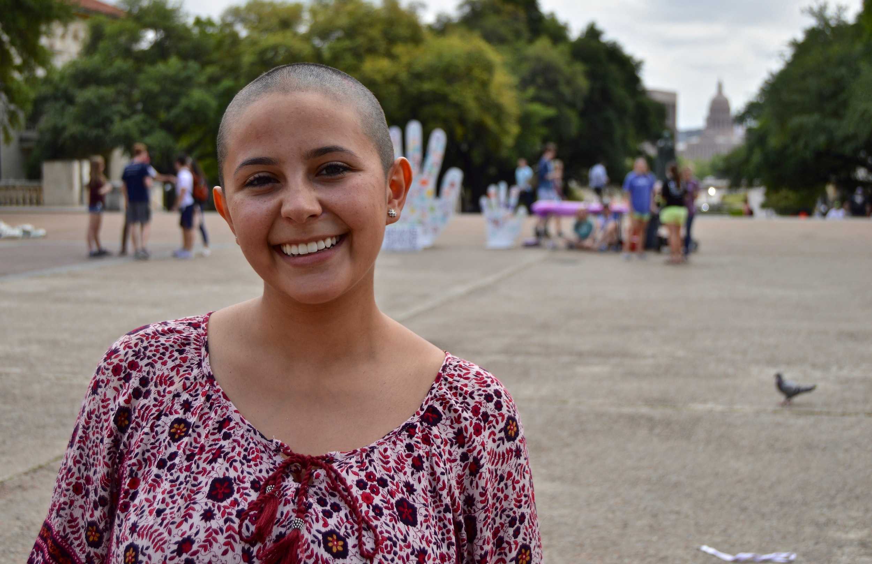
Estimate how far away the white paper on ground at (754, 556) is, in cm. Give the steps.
Edges: (699, 549), (796, 557)
Real size: about 35.6 cm
Size in the image = sqrt((796 - 699)^2 + (557 - 549)^2) = 97 px
Focal length: about 960 px
Depth = focal length * real size / size in the image = 960 * 35.6 / 97 = 352.3 cm
